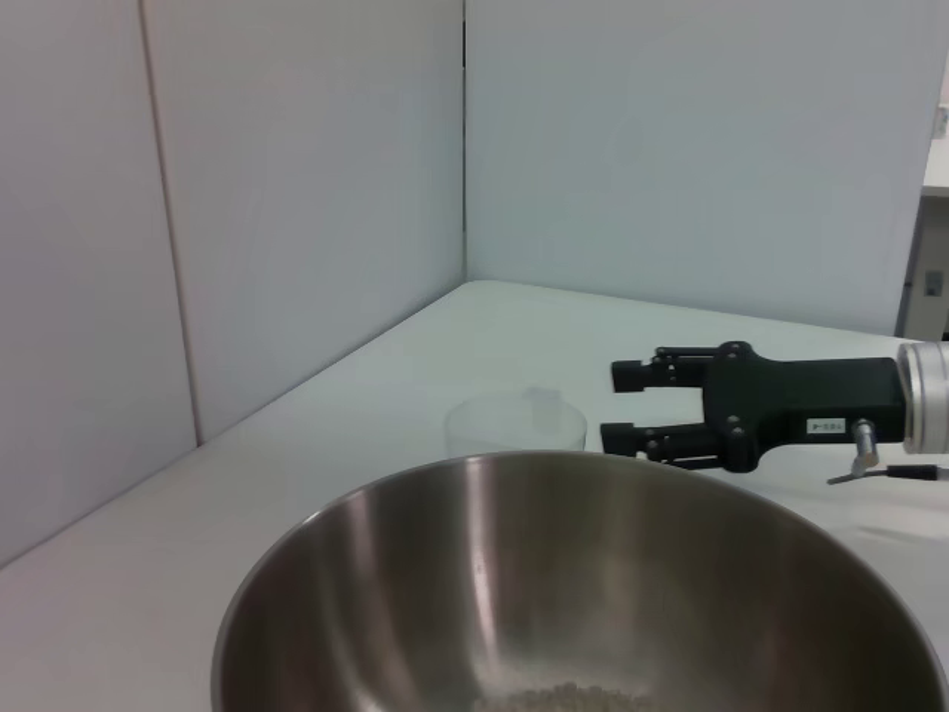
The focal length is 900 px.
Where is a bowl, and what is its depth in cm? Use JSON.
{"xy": [579, 595], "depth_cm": 38.6}
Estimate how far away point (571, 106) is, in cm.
79.2
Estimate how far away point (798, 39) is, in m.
0.698
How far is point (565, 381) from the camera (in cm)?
66.4
